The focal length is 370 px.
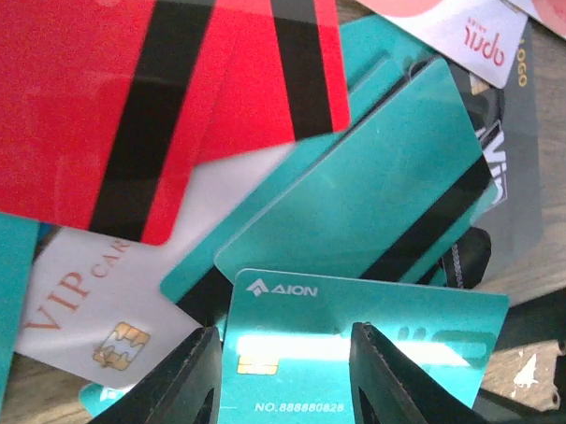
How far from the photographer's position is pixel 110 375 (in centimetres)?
8.2

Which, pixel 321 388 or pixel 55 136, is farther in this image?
pixel 321 388

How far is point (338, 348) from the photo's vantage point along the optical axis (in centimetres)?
10.0

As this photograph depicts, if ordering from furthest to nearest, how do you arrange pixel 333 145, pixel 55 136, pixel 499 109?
pixel 499 109, pixel 333 145, pixel 55 136

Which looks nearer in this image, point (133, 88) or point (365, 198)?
point (133, 88)

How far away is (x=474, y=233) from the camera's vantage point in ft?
0.406

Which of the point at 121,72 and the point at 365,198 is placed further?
the point at 365,198

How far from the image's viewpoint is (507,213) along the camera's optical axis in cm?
12.9

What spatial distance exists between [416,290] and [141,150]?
0.261ft

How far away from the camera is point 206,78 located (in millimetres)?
75

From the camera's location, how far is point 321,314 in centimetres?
9.6

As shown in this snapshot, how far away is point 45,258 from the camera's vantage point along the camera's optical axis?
0.235 ft

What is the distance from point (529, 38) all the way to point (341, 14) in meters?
0.069

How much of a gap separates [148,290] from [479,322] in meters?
0.096

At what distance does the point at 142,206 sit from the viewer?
2.98 inches

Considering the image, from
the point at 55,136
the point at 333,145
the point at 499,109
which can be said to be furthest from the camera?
the point at 499,109

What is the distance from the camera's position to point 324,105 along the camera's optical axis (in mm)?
87

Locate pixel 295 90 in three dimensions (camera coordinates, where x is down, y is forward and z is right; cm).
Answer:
(-2.8, 8.3, 0.3)

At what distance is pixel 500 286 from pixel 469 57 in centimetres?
8.6

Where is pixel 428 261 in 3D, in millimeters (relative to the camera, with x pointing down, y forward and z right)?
(16, 116, 46)

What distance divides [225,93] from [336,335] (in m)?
0.068

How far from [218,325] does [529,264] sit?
12.6 cm

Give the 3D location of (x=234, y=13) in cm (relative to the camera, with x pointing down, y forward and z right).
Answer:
(-4.0, 7.4, -1.0)
